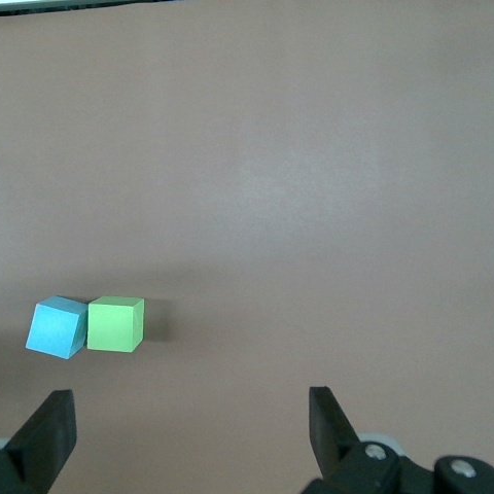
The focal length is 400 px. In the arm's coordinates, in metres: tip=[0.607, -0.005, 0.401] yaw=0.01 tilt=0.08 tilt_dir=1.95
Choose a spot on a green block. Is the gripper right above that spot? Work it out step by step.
Green block: at (115, 324)
Spot straight below the gripper: (218, 279)
Error right in the picture ≈ -0.131 m
Error up in the picture ≈ -0.051 m
Picture right, in the arm's axes = (cos(yaw), sin(yaw)) = (cos(0.01), sin(0.01)) = (1.000, 0.010)
Picture up, in the arm's axes = (-sin(yaw), cos(yaw)) = (-0.010, 1.000)
Move = error right × picture right + error up × picture up = -0.131 × (1.000, 0.010) + (-0.051) × (-0.010, 1.000) = (-0.130, -0.052) m
Goal = tip + move = (0.607, -0.005) + (-0.130, -0.052) = (0.477, -0.057) m
Distance to move = √((-0.130)² + (-0.052)²) = 0.140 m
Lined up (within 0.02 m)? 0.140 ≥ 0.02, so no
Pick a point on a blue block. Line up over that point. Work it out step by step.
Blue block: at (58, 331)
Spot straight below the gripper: (218, 279)
Error right in the picture ≈ -0.208 m
Error up in the picture ≈ -0.060 m
Picture right, in the arm's axes = (cos(yaw), sin(yaw)) = (cos(0.01), sin(0.01)) = (1.000, 0.010)
Picture up, in the arm's axes = (-sin(yaw), cos(yaw)) = (-0.010, 1.000)
Move = error right × picture right + error up × picture up = -0.208 × (1.000, 0.010) + (-0.060) × (-0.010, 1.000) = (-0.207, -0.062) m
Goal = tip + move = (0.607, -0.005) + (-0.207, -0.062) = (0.400, -0.067) m
Distance to move = √((-0.207)² + (-0.062)²) = 0.216 m
Lined up to begin with (within 0.02 m)? 0.216 ≥ 0.02, so no
